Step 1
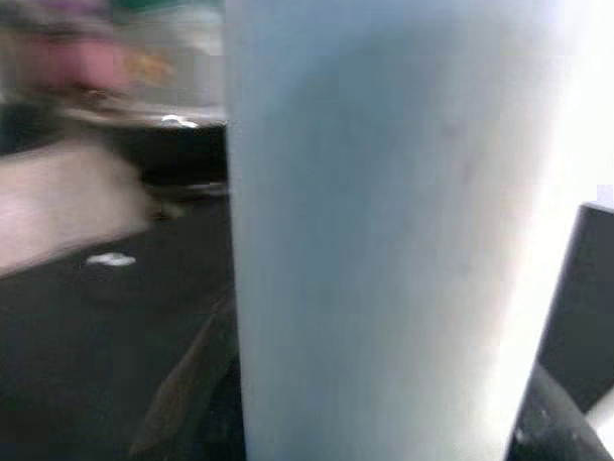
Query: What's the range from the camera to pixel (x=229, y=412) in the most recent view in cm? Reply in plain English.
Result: The estimated depth of pixel (x=229, y=412) in the most recent view from the camera is 6.1 centimeters.
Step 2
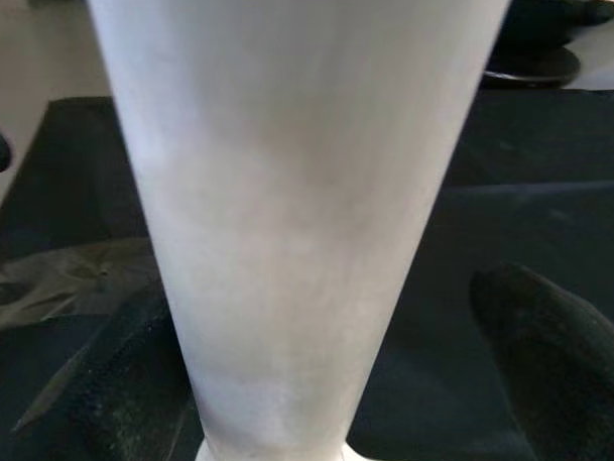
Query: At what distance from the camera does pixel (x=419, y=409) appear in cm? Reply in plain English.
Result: The depth of pixel (x=419, y=409) is 21.2 centimeters.
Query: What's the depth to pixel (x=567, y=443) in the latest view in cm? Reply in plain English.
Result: The z-distance from the camera to pixel (x=567, y=443) in the latest view is 6.6 centimeters.
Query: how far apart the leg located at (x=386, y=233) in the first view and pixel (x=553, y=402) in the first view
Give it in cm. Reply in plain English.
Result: Taking depth into account, the leg located at (x=386, y=233) in the first view and pixel (x=553, y=402) in the first view are 3.6 centimeters apart.
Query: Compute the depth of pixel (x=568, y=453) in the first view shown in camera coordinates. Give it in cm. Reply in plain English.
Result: Seen from the camera, pixel (x=568, y=453) in the first view shown lies at a depth of 5.6 centimeters.
